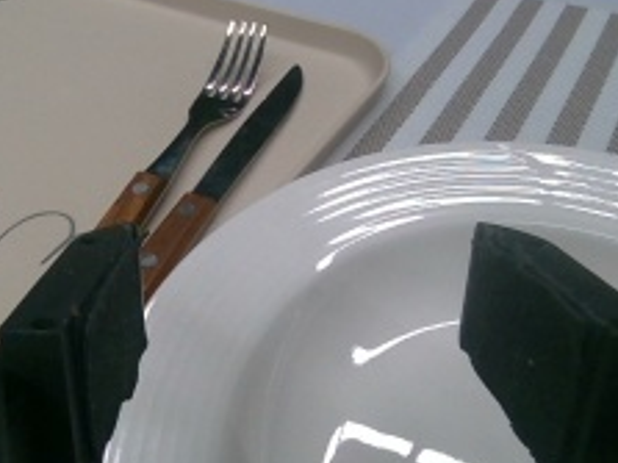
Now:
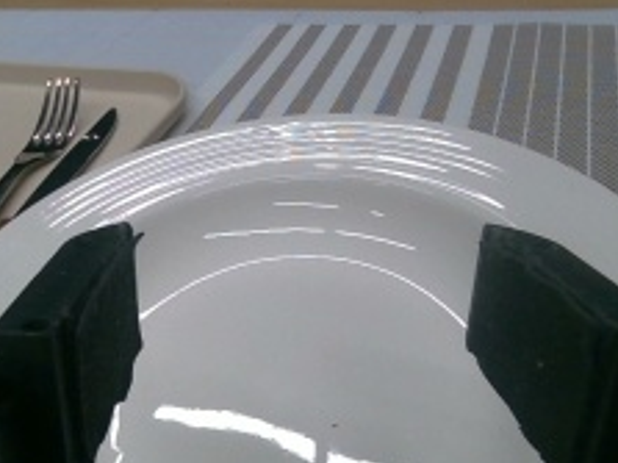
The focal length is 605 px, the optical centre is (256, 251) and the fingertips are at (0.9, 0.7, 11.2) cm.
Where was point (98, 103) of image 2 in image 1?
[278, 56]
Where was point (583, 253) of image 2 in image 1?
out of view
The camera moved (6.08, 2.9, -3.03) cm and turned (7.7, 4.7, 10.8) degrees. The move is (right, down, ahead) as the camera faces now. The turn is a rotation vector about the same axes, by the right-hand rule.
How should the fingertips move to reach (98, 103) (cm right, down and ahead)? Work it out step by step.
In image 1: (278, 56)
Lens distortion: small
Corrected for the turn = (278, 56) rotated by (-7.7, -4.7, -10.8) degrees = (200, 146)
Disparity in x = 200 − 98 = 102 px
Pixels from centre = 200 − 256 = -56 px
Depth = (focal length × move right − pixels from centre × move ahead) ÷ disparity = (605 × 6.08 − (-56) × (-3.03)) ÷ 102 = (3678.4 − 169.68) ÷ 102 = 3508.72 ÷ 102 = 34.4 cm
Right of the camera = (x − centre x) × depth ÷ focal length = (98 − 256) × 34.4 ÷ 605 = -9.0 cm
Down from the camera = (y − centre y) × depth ÷ focal length = (103 − 251) × 34.4 ÷ 605 = -8.4 cm
Offset = (right, down, depth) − fingertips = (-9.0, -8.4, 34.4) − (0.9, 0.7, 11.2) = (-9.9, -9.1, 23.2) cm
Between the fingers? no
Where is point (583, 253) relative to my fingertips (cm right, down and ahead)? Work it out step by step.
In image 1: out of view, so can't triangulate
Depth by eye ≈ 16.4 cm
Right of the camera = (x − centre x) × depth ÷ focal length = (583 − 256) × 16.4 ÷ 605 = 8.9 cm
Down from the camera = (y − centre y) × depth ÷ focal length = (253 − 251) × 16.4 ÷ 605 = 0.1 cm
Offset = (right, down, depth) − fingertips = (8.9, 0.1, 16.4) − (0.9, 0.7, 11.2) = (8.0, -0.6, 5.2) cm
Between the fingers? no
